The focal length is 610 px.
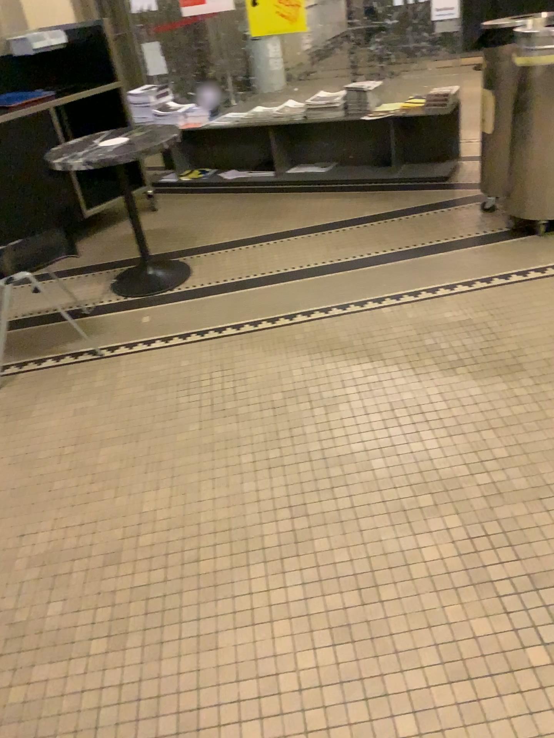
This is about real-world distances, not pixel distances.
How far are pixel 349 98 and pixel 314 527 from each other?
3.35 m

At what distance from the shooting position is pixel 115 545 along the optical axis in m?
1.74

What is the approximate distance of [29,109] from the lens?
3.52 m

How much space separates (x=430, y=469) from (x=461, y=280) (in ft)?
4.11

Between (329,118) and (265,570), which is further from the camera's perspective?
(329,118)

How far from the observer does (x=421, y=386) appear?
7.10 ft

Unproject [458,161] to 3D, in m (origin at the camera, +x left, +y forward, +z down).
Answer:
(-1.23, 4.10, -1.34)

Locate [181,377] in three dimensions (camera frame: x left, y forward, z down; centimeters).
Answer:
(37, 243, 7)

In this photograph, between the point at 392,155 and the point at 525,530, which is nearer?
the point at 525,530

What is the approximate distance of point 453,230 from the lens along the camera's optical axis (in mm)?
3266

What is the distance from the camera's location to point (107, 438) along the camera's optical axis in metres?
2.17

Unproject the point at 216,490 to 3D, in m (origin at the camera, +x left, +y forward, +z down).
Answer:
(0.18, 1.87, 0.39)

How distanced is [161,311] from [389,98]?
2306 millimetres

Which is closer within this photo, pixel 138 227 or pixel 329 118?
pixel 138 227

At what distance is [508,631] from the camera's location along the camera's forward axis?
1.35 metres

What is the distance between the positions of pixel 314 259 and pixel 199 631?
215cm

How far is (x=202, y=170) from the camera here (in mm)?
4801

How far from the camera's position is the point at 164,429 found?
216 cm

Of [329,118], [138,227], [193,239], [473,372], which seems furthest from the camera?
[329,118]

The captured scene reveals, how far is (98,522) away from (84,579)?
207 millimetres

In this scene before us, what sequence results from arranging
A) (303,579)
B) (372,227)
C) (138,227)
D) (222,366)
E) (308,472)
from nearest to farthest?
(303,579)
(308,472)
(222,366)
(138,227)
(372,227)

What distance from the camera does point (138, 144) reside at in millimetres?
2969

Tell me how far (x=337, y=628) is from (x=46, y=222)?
3.06m
